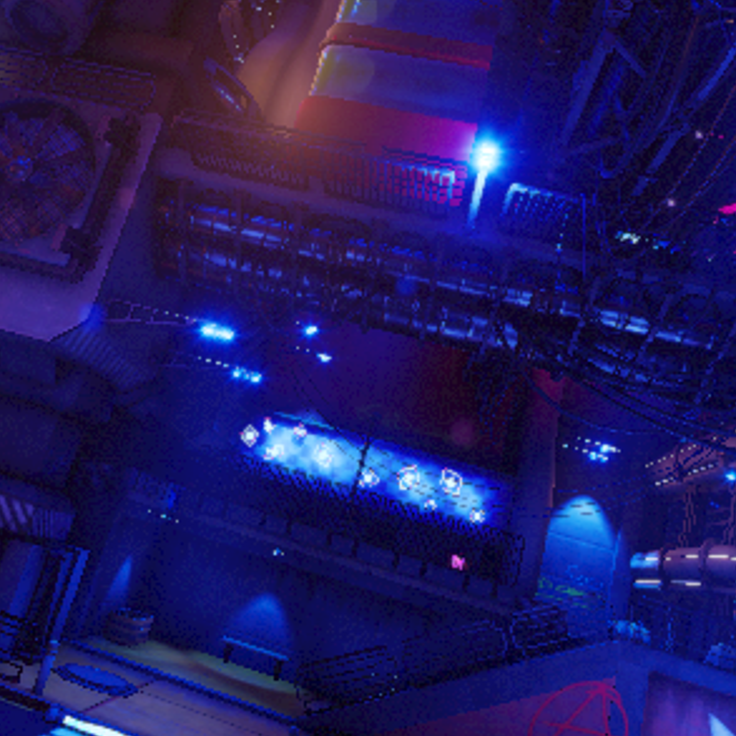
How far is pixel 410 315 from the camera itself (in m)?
20.6

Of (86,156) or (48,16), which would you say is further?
(48,16)

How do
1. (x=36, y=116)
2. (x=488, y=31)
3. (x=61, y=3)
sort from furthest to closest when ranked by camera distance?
(x=488, y=31)
(x=61, y=3)
(x=36, y=116)

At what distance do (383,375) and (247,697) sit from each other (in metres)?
18.0

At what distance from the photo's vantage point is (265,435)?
37.3 m

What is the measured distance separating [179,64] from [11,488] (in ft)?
46.7

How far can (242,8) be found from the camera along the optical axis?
56.5 m

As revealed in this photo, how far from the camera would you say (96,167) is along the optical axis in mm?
17626

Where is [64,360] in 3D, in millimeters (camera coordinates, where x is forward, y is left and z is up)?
(20173, 7986, 244)

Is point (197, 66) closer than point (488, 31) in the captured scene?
Yes

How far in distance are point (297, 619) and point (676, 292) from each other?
17.5 m

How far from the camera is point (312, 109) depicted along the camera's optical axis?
42317 mm

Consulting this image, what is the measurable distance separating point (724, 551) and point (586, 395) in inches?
548

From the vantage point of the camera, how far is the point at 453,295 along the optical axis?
1999 cm

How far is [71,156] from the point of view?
1802 centimetres

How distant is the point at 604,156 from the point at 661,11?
13.9 feet

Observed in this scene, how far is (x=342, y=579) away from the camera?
29.6m

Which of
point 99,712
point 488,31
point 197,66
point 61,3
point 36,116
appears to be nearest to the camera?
point 99,712

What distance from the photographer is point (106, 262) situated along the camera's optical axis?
59.4ft

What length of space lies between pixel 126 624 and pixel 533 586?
57.2 ft

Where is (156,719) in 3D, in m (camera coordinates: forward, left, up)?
(18.40, 4.87, -7.83)

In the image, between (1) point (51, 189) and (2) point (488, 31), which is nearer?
(1) point (51, 189)

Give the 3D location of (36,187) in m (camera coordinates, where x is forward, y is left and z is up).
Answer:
(17.96, 7.92, 4.33)
